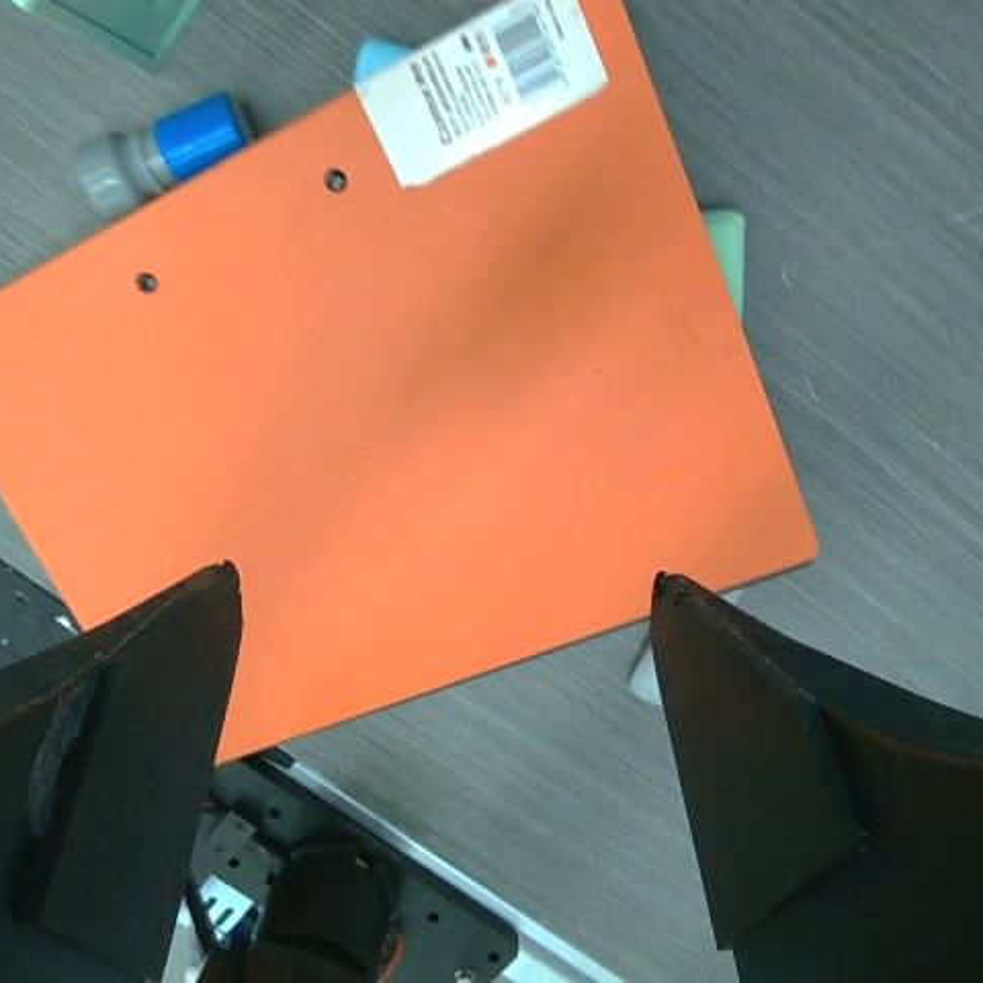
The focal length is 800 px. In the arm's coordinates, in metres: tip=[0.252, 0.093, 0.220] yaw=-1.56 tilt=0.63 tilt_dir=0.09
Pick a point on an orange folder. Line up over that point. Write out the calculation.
Orange folder: at (461, 404)
Spot straight below the gripper: (478, 430)
Offset right in the image: about -0.007 m
Offset up in the image: about 0.011 m
Image right, in the arm's axes = (cos(yaw), sin(yaw)) = (cos(-1.56), sin(-1.56)) = (0.011, -1.000)
Image up, in the arm's axes = (-sin(yaw), cos(yaw)) = (1.000, 0.011)
Move = offset right * image right + offset up * image up = -0.007 * (0.011, -1.000) + 0.011 * (1.000, 0.011) = (0.011, 0.007) m
Target = tip + move = (0.252, 0.093) + (0.011, 0.007) = (0.263, 0.100) m
Length of the move = sqrt(0.011^2 + 0.007^2) = 0.013 m
Lined up already (within 0.02 m)? 0.013 < 0.02, so yes
